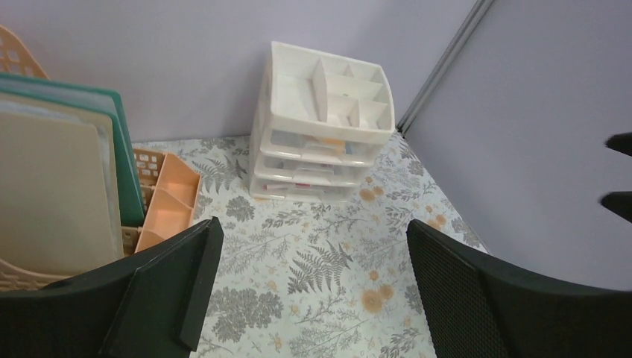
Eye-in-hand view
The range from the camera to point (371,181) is 828 millimeters.
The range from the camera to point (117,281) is 74 millimeters.
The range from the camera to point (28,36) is 458 millimeters.
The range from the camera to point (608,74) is 607 millimeters.
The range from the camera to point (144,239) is 479 millimeters.
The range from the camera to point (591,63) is 625 millimeters.
